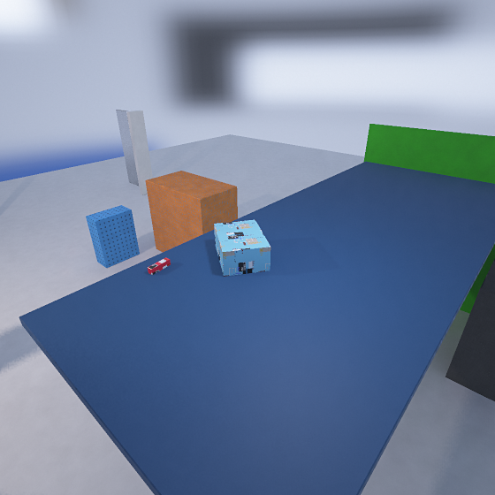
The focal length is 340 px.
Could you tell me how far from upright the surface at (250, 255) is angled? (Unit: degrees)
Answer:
0°
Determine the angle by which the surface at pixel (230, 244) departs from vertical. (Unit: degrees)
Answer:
90°
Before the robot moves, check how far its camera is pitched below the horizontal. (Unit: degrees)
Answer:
29°
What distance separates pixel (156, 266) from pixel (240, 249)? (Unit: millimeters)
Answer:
253 mm
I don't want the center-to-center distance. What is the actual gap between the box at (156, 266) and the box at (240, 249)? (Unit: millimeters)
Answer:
147 mm
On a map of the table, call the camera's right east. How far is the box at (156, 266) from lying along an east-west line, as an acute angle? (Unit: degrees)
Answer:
54°
